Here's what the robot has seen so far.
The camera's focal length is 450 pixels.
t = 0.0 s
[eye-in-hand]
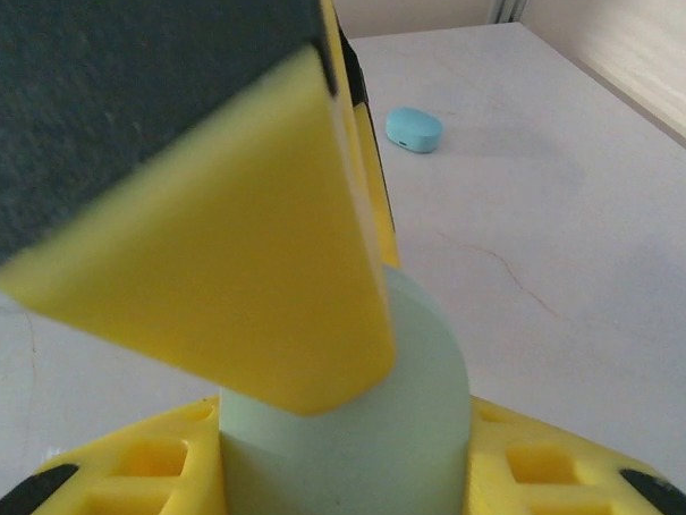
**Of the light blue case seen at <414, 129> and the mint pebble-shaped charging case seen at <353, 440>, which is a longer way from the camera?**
the light blue case

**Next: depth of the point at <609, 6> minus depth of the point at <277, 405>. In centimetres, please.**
50.5 centimetres

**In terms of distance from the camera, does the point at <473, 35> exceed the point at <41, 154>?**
yes

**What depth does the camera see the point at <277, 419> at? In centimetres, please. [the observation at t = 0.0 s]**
6.9 centimetres

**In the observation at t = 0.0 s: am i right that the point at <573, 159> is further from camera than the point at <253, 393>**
yes

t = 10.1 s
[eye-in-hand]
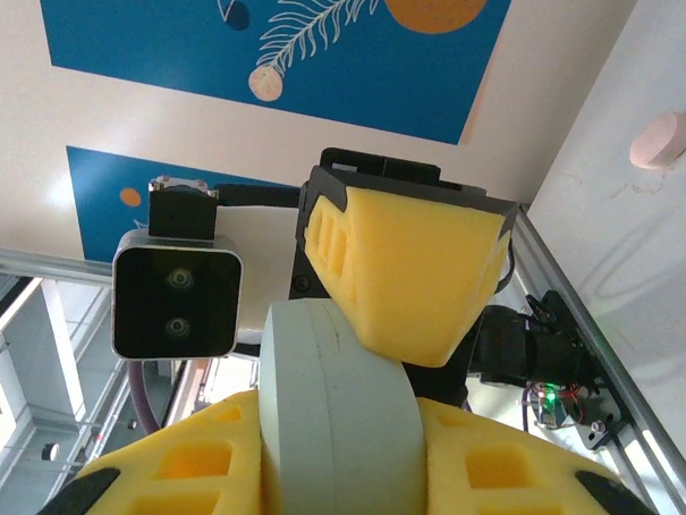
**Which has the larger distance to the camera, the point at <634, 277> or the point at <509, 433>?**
the point at <634, 277>

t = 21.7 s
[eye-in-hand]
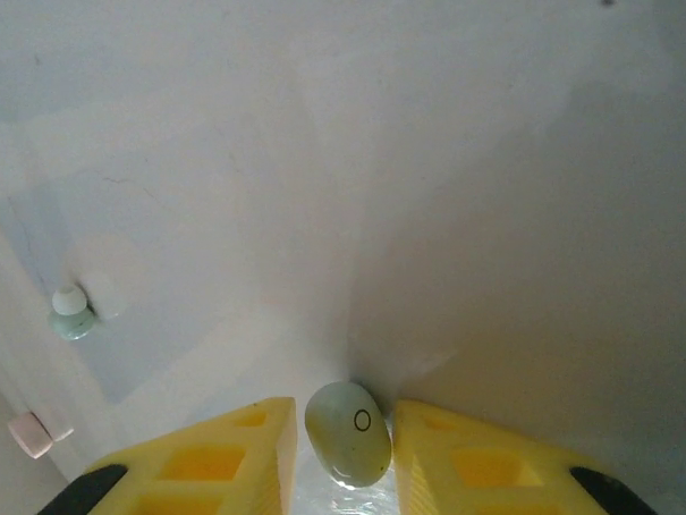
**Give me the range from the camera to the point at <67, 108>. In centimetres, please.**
11.1 centimetres

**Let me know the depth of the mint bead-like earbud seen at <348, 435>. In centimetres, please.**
8.6 centimetres

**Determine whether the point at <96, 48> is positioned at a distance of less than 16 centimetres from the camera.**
yes

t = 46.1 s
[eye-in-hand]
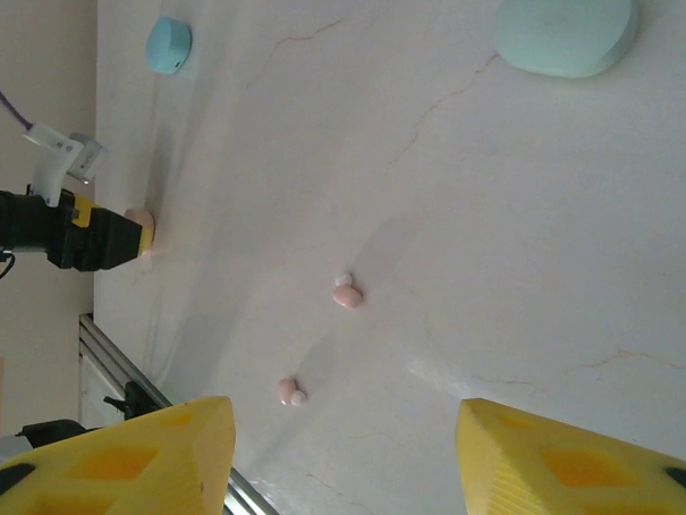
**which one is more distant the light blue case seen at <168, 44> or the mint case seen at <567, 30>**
the light blue case

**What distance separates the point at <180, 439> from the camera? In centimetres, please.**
7.1 centimetres

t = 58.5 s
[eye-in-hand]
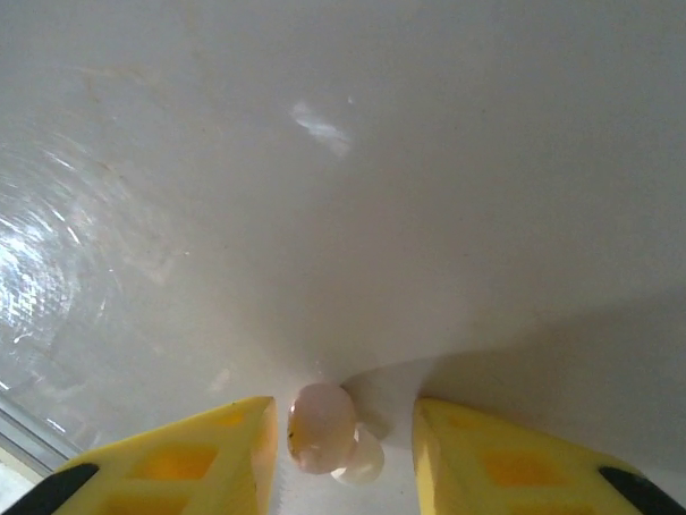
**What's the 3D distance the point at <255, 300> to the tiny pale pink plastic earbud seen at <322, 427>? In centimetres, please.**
2.9 centimetres

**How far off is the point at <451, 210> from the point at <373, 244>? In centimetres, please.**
1.5 centimetres

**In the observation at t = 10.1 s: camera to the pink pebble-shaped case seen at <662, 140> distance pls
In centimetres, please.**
43.2 centimetres

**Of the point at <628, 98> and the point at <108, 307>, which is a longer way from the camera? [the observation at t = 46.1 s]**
the point at <108, 307>

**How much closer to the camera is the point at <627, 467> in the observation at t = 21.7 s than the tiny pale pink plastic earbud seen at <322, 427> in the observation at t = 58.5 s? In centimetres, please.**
2.5 centimetres

